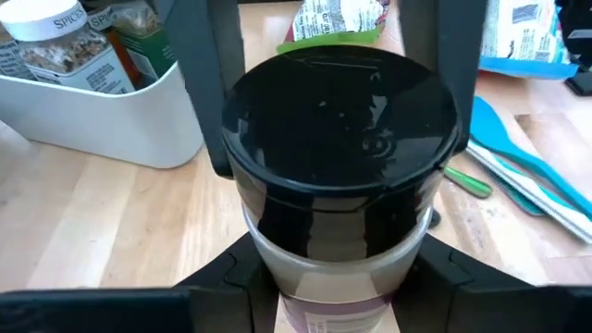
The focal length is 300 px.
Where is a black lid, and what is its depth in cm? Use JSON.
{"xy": [339, 116], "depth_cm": 5.5}
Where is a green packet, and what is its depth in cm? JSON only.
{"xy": [331, 22], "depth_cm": 30.4}
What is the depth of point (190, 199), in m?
0.22
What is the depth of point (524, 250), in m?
0.19
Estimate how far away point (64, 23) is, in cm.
18.0
